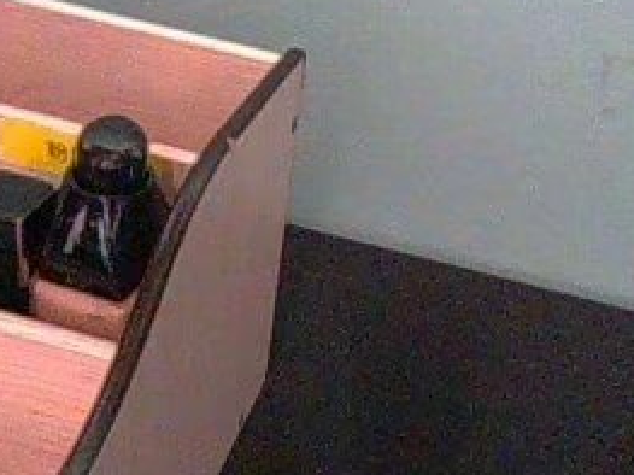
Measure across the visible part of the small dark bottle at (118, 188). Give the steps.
Actual span ≈ 4.2 cm
Opposite edges: (80, 289), (141, 129)
Apparent span = √((141 − 80)² + (289 − 129)²) = 171 px
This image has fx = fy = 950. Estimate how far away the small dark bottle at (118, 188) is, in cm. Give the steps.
Distance = focal length × actual span / apparent span = 950 × 4.2 / 171 = 23.3 cm
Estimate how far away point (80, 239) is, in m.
0.230
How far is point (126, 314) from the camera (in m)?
0.234
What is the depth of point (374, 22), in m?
0.412
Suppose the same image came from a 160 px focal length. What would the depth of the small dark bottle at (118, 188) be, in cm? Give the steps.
Distance = focal length × actual span / apparent span = 160 × 4.2 / 171 = 3.9 cm
